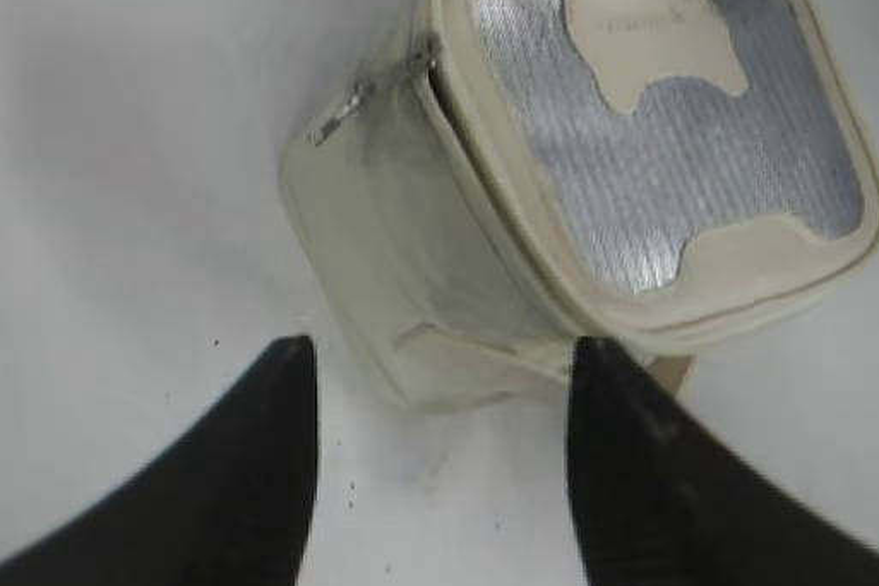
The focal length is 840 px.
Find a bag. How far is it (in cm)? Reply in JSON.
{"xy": [393, 233], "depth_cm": 29.3}
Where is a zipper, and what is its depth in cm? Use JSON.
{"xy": [374, 91], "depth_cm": 27.7}
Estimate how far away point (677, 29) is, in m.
0.319
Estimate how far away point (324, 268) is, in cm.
34.8
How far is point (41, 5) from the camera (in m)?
0.356
